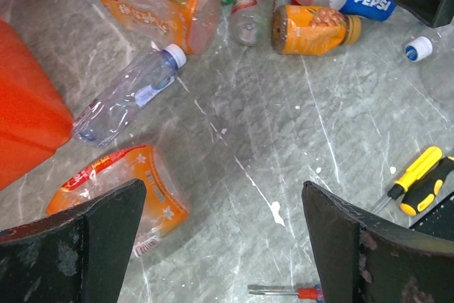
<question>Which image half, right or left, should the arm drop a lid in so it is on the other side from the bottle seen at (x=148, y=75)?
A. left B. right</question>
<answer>B. right</answer>
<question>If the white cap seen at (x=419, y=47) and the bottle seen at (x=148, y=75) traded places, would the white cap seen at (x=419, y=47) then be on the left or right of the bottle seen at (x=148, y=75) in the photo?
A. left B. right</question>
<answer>A. left</answer>
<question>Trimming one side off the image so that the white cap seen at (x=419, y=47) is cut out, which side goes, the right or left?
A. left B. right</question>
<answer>B. right</answer>
